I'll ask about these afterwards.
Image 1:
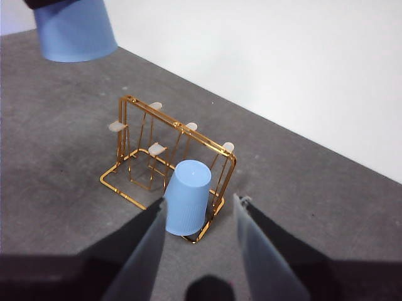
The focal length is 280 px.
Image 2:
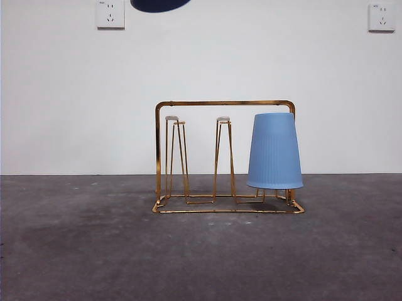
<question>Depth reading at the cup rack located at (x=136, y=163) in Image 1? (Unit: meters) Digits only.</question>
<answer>0.599</answer>
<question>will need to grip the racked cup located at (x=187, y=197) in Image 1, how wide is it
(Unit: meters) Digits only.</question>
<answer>0.068</answer>
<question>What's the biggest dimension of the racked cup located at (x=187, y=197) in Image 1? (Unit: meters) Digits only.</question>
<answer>0.128</answer>
